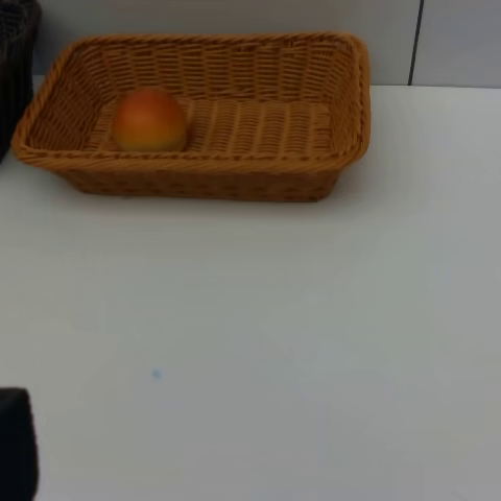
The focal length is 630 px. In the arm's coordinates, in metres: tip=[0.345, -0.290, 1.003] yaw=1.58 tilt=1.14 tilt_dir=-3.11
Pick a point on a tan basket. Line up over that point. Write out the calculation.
Tan basket: at (197, 177)
Spot straight below the gripper: below the picture
Gap right in the picture ~ -0.050 m
Gap up in the picture ~ 0.351 m
Picture right, in the arm's axes = (cos(yaw), sin(yaw)) = (cos(1.58), sin(1.58)) = (-0.009, 1.000)
Picture up, in the arm's axes = (-sin(yaw), cos(yaw)) = (-1.000, -0.009)
Move = gap right * picture right + gap up * picture up = -0.050 * (-0.009, 1.000) + 0.351 * (-1.000, -0.009) = (-0.351, -0.053) m
New position = tip + move = (0.345, -0.290) + (-0.351, -0.053) = (-0.006, -0.343) m
Length of the move = sqrt((-0.351)**2 + (-0.053)**2) = 0.355 m
Lined up already (within 0.02 m)? 0.355 >= 0.02, so no
